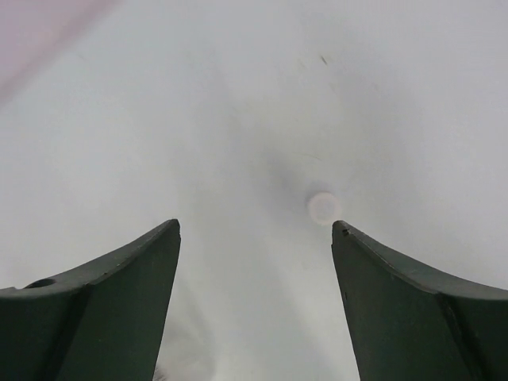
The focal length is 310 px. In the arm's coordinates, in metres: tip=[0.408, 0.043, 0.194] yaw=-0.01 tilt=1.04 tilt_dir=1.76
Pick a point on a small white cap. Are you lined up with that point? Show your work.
Small white cap: at (323, 206)
Going straight down, the gripper lands at: (311, 228)
Offset right in the picture: about 0.012 m
Offset up in the picture: about 0.022 m
Picture right, in the arm's axes = (cos(yaw), sin(yaw)) = (cos(-0.01), sin(-0.01)) = (1.000, -0.010)
Picture up, in the arm's axes = (-sin(yaw), cos(yaw)) = (0.010, 1.000)
Move = offset right * picture right + offset up * picture up = 0.012 * (1.000, -0.010) + 0.022 * (0.010, 1.000) = (0.012, 0.022) m
Target = tip + move = (0.408, 0.043) + (0.012, 0.022) = (0.420, 0.065) m
Length of the move = sqrt(0.012^2 + 0.022^2) = 0.025 m
Lined up (within 0.02 m)? 0.025 >= 0.02, so no
